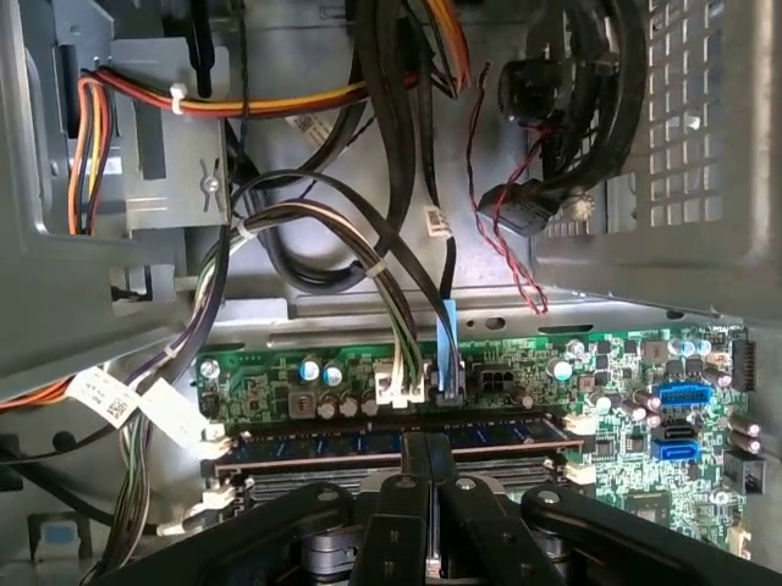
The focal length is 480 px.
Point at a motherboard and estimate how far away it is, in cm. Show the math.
Location: (628, 418)
Edge pixels: (236, 440), (758, 440)
Span in the image = 758 − 236 = 522 px
Real span ≈ 22.2 cm
Distance from the camera = focal length × real span ÷ span in the image = 480 × 22.2 ÷ 522 = 20.4 cm
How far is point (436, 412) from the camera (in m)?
0.21
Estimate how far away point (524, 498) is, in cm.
10.8
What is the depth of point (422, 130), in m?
0.20
